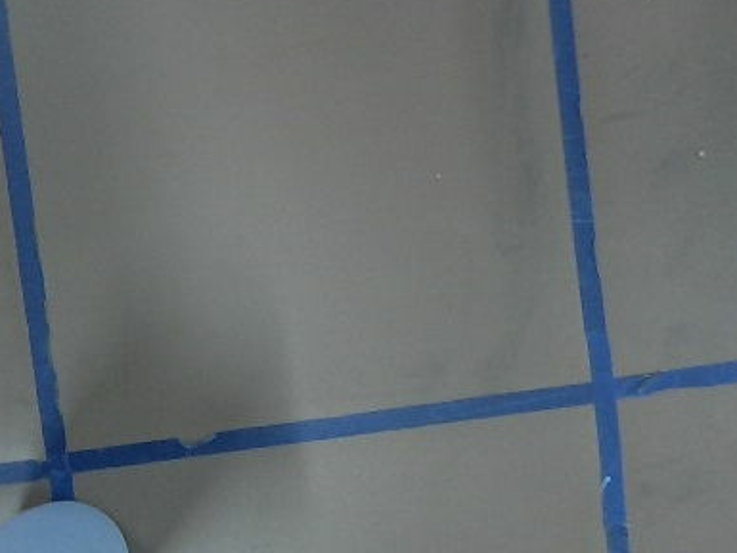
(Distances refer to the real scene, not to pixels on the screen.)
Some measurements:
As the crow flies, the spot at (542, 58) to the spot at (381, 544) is 224 mm.
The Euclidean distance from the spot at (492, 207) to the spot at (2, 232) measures 212 mm.
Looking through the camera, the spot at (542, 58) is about 387 mm away.
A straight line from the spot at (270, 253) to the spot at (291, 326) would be 33 mm long.
